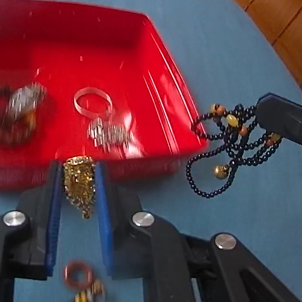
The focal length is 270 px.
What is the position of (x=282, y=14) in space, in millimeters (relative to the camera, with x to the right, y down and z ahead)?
(982, -859, 1554)

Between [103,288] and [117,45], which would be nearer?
[103,288]

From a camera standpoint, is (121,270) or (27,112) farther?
(27,112)

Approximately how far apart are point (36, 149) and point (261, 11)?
78.15 inches

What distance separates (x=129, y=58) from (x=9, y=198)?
0.920 ft

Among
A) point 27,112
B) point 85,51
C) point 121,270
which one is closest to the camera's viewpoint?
point 121,270

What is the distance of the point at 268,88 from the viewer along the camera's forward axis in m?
0.601

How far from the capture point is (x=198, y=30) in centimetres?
56.3

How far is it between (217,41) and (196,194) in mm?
396

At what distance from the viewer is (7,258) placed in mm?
62

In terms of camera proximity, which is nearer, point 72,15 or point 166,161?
point 166,161

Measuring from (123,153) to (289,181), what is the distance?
1.145 feet

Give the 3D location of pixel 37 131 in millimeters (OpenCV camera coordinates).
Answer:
(-122, -20, 275)

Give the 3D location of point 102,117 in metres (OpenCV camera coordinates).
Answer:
(-0.059, -0.041, 0.326)

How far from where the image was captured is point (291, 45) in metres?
1.567

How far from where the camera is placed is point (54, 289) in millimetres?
215

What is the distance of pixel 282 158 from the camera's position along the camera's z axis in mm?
497

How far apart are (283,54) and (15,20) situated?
1.812 m

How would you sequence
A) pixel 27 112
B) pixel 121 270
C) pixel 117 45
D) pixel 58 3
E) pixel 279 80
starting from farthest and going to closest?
1. pixel 279 80
2. pixel 117 45
3. pixel 58 3
4. pixel 27 112
5. pixel 121 270

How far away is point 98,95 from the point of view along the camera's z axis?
13.40 inches

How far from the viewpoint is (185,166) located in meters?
0.359

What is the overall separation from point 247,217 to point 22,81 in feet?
1.188

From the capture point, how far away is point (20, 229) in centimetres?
7.2
